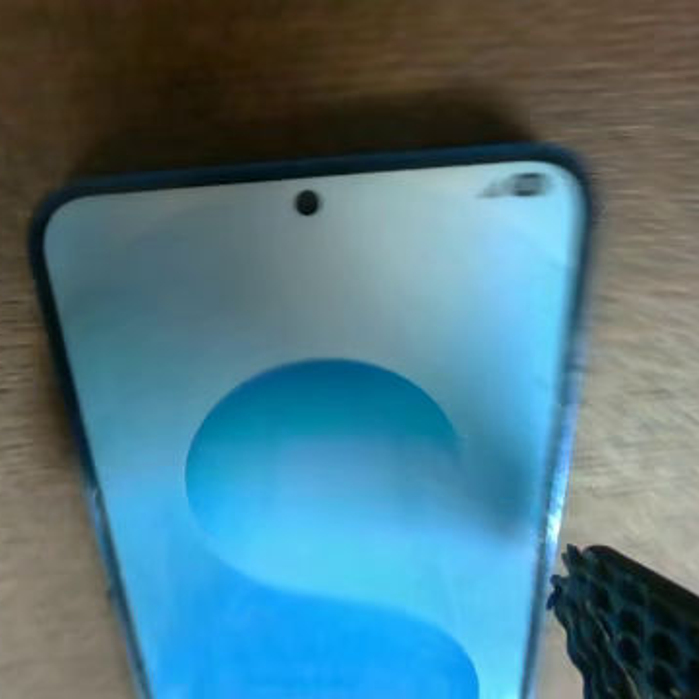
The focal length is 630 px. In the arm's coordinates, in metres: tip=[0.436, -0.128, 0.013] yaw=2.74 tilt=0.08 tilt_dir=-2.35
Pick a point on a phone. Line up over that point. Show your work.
Phone: at (313, 311)
Going straight down, the gripper lands at: (275, 528)
Error right in the picture: about 0.006 m
Error up in the picture: about 0.038 m
Picture right, in the arm's axes = (cos(yaw), sin(yaw)) = (cos(2.74), sin(2.74)) = (-0.920, 0.391)
Picture up, in the arm's axes = (-sin(yaw), cos(yaw)) = (-0.391, -0.920)
Move = error right * picture right + error up * picture up = 0.006 * (-0.920, 0.391) + 0.038 * (-0.391, -0.920) = (-0.020, -0.033) m
New position = tip + move = (0.436, -0.128) + (-0.020, -0.033) = (0.416, -0.161) m
Length of the move = sqrt((-0.020)^2 + (-0.033)^2) = 0.039 m
Lined up before the move (within 0.02 m)? 0.039 >= 0.02, so no
